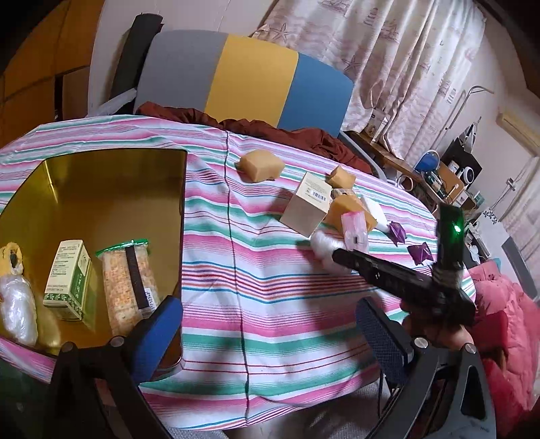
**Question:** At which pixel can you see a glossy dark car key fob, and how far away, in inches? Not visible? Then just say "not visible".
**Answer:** not visible

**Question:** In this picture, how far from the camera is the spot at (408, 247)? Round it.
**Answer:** From where the picture was taken, the spot at (408, 247) is about 16 in away.

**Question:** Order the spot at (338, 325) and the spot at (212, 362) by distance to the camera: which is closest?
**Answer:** Between the spot at (338, 325) and the spot at (212, 362), the one that comes first in depth is the spot at (212, 362).

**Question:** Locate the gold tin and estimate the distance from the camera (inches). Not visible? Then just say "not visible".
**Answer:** (101, 189), 9 in

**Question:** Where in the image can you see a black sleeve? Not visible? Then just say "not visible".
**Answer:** not visible

